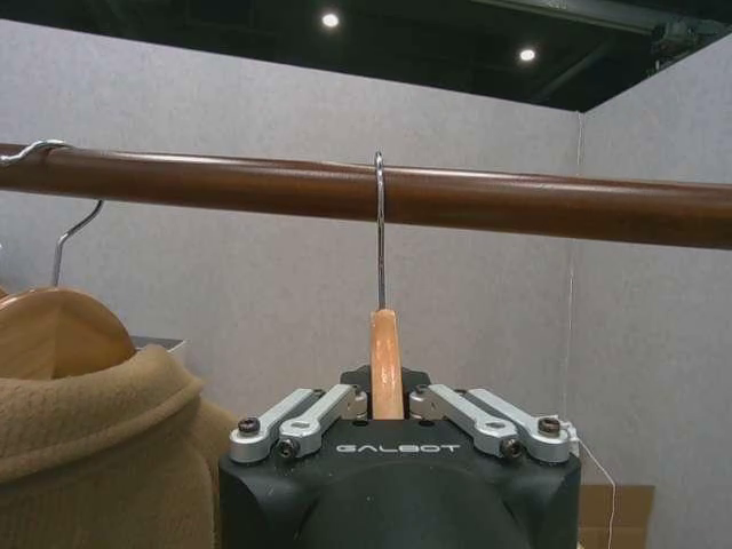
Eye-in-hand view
- is pixel (133, 240) closer than 60 centimeters to the camera
- nope
- What distance is there between pixel (361, 124) and pixel (195, 78)? Round it.
- about 34 centimeters
- Pixel (361, 124) — depth? Round it.
- about 91 centimeters
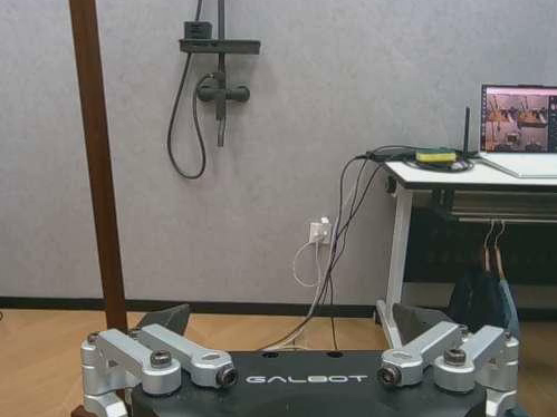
- is the laptop @ (528, 119) closer than 100 centimeters to the camera
- nope
- What distance is there between pixel (12, 29) and the laptop @ (528, 119)? Round it.
- about 187 centimeters
- Pixel (517, 235) — depth? Round it.
- about 159 centimeters
